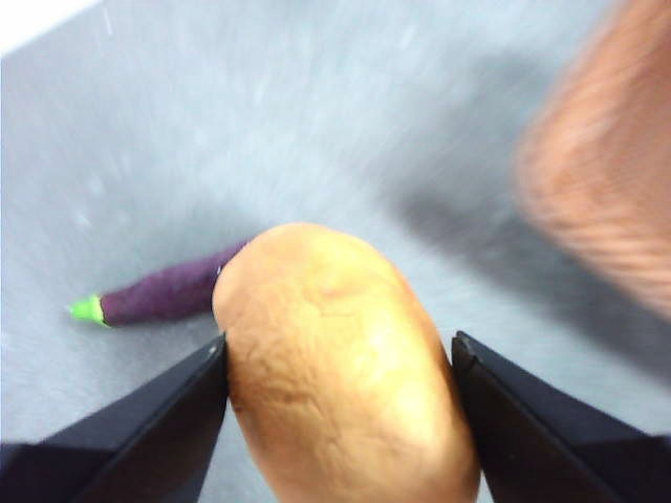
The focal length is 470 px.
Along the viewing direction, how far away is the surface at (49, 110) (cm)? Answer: 42.3
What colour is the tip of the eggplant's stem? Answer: The tip of the eggplant's stem is bright green.
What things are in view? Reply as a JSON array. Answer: ["rounded orange-tan object", "dark purple eggplant with green stem", "black gripper fingers", "blurry orange-brown object", "grey surface"]
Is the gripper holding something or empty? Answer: The gripper appears to be holding a rounded object between its fingers.
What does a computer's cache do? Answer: A cache keeps often-used data close at hand so the computer can reach it faster.
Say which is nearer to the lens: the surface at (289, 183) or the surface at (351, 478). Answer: surface at (351, 478)
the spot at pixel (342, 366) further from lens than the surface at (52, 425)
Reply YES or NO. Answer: NO.
